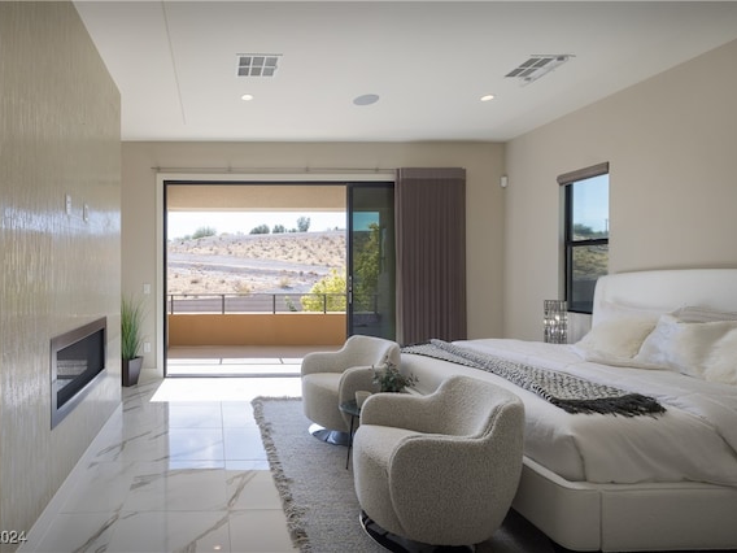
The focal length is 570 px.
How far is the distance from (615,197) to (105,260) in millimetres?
4121

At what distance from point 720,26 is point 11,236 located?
13.2 feet

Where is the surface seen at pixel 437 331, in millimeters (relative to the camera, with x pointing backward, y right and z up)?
(-6676, 811, -644)

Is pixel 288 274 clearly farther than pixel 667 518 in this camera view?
Yes

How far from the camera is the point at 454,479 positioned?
2.28m

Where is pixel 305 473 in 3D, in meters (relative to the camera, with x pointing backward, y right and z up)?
(-3.54, -0.39, -1.22)

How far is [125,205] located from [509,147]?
4.53m

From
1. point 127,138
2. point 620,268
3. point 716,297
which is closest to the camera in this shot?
point 716,297

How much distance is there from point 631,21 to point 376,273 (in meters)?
4.06

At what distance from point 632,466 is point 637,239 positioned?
2.73 metres

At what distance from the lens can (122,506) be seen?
3022 millimetres

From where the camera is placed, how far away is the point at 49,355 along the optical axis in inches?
111

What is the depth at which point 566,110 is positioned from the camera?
543 centimetres

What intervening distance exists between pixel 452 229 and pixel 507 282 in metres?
0.92

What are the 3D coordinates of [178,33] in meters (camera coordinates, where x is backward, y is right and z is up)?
(-3.56, -1.18, 1.51)

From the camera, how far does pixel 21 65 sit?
2469mm

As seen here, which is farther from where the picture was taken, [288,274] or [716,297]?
[288,274]

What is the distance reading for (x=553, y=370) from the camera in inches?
133

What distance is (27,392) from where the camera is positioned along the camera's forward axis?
2.49 metres

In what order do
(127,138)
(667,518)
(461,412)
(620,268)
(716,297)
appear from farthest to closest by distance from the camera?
(127,138)
(620,268)
(716,297)
(461,412)
(667,518)

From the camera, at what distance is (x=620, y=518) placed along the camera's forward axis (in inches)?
89.3

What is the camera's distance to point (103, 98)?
13.3 ft

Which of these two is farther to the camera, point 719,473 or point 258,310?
point 258,310
